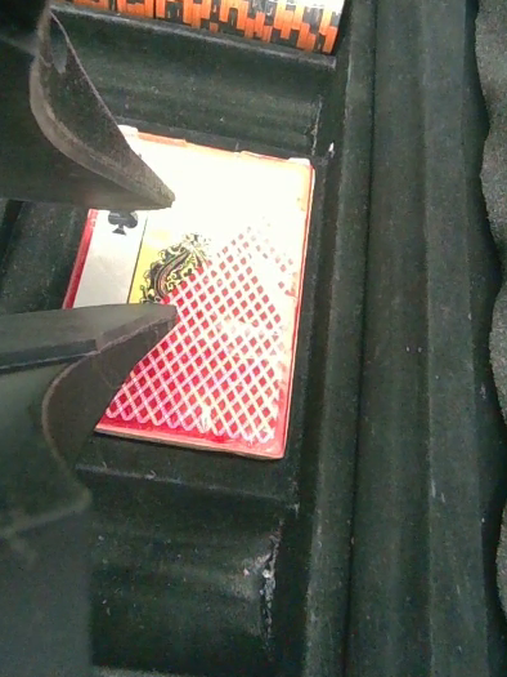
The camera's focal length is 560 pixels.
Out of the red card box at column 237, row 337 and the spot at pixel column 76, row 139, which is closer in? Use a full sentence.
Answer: Out of the red card box at column 237, row 337 and the spot at pixel column 76, row 139, closest to the camera is the spot at pixel column 76, row 139.
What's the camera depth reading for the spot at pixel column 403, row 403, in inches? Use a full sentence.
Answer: Looking through the camera, the spot at pixel column 403, row 403 is about 5.2 inches away.
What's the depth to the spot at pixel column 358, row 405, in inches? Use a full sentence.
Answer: The distance from the camera to the spot at pixel column 358, row 405 is 5.7 inches.
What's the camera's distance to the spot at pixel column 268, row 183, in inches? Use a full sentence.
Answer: In this image, the depth of the spot at pixel column 268, row 183 is roughly 6.7 inches.
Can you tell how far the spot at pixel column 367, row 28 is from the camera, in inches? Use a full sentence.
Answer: From the look of it, the spot at pixel column 367, row 28 is 7.2 inches from the camera.
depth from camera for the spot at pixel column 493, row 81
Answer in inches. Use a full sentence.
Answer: From the look of it, the spot at pixel column 493, row 81 is 6.4 inches from the camera.
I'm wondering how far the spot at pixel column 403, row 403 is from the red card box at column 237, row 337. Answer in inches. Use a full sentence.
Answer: The red card box at column 237, row 337 and the spot at pixel column 403, row 403 are 1.9 inches apart.
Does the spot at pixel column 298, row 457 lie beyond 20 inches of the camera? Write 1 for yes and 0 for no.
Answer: 0
